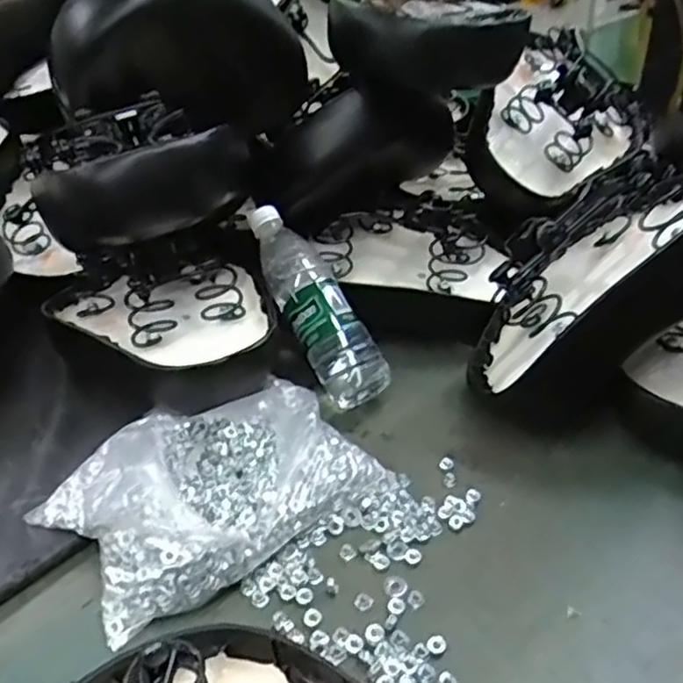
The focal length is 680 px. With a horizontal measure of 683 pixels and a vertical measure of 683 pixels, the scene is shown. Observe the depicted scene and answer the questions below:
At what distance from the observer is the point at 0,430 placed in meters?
0.64

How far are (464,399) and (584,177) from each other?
1.153 ft

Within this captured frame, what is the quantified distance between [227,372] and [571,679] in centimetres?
34.9

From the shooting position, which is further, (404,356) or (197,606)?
(404,356)

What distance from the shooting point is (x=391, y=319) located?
0.81 meters

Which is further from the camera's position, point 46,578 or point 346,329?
point 346,329

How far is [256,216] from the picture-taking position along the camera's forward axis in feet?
2.37

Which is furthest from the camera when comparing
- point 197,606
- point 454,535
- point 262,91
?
point 262,91

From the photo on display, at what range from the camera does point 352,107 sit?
0.72 meters

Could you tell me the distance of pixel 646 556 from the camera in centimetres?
51.5

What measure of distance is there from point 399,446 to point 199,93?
43.5 centimetres

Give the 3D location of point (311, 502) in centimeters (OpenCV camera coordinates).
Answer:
(-2.4, 12.8, 53.8)

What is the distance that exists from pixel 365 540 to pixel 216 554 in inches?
4.72

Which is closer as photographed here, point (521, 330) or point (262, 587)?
point (262, 587)

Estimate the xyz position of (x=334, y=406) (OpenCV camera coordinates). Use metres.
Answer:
(-0.007, 0.063, 0.660)

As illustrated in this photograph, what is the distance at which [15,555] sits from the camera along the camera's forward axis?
1.698 ft

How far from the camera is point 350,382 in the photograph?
655 millimetres

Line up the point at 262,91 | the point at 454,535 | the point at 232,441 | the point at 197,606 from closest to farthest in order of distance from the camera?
the point at 197,606, the point at 454,535, the point at 232,441, the point at 262,91

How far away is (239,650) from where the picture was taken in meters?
0.39

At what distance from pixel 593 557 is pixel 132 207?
1.516ft

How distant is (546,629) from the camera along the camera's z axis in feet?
1.54

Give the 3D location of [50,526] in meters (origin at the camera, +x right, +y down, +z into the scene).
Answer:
(-0.231, 0.147, 0.537)

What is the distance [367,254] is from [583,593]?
0.48m
